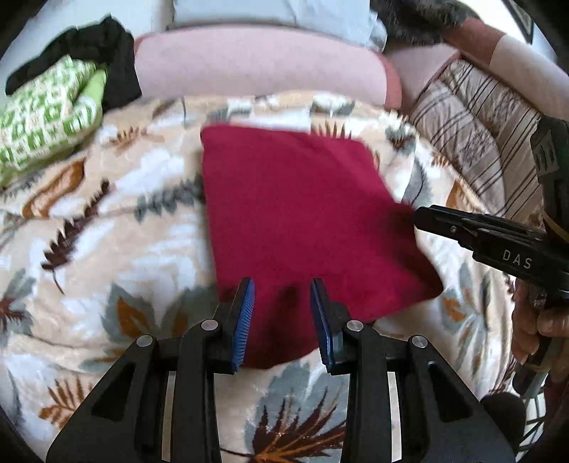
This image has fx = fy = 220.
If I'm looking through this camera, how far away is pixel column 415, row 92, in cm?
47.7
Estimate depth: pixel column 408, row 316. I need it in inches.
7.4
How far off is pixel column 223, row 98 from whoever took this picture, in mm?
375
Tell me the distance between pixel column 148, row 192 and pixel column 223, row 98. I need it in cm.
27.0
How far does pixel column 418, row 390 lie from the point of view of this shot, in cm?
4.0
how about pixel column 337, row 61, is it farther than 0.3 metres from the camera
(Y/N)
Y.
